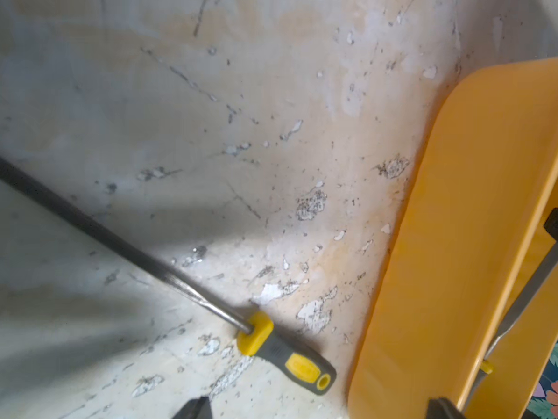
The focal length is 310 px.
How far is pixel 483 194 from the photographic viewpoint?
0.122 metres

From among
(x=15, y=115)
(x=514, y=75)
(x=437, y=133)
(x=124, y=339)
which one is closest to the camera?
(x=15, y=115)

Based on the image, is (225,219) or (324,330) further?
(324,330)

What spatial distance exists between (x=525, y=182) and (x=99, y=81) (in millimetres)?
141

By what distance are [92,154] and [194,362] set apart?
7.8 cm

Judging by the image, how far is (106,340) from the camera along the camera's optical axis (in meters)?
0.106

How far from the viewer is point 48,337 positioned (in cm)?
9.8

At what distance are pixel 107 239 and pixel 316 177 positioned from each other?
0.077 metres

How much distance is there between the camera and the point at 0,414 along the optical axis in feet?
0.318

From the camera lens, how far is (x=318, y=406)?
0.175 m

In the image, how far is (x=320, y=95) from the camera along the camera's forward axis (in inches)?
4.88

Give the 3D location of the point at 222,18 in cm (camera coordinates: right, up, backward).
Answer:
(-1.6, 5.2, -10.1)

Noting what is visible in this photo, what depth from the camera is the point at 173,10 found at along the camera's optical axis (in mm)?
95

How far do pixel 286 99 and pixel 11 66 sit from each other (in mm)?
72

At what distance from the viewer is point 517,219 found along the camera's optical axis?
10.7 centimetres

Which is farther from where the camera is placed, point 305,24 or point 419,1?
point 419,1

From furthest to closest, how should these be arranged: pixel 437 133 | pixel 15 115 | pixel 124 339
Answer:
pixel 437 133, pixel 124 339, pixel 15 115

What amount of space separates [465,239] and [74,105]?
14.2cm

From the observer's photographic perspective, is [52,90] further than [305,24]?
No

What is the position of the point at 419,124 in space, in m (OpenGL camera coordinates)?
(0.073, 0.041, -0.157)

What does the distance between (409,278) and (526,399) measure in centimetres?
16.0

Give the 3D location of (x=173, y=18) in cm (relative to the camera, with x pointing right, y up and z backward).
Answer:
(-2.8, 4.8, -9.5)

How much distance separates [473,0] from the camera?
0.156 meters
